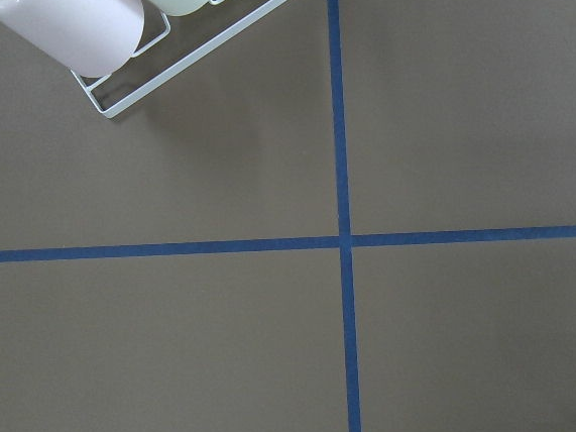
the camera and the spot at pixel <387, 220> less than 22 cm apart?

no

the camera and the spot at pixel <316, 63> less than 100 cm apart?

yes

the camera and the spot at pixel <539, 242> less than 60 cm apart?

yes

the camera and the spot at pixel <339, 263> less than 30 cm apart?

no

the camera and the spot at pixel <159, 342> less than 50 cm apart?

yes

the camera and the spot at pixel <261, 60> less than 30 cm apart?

no

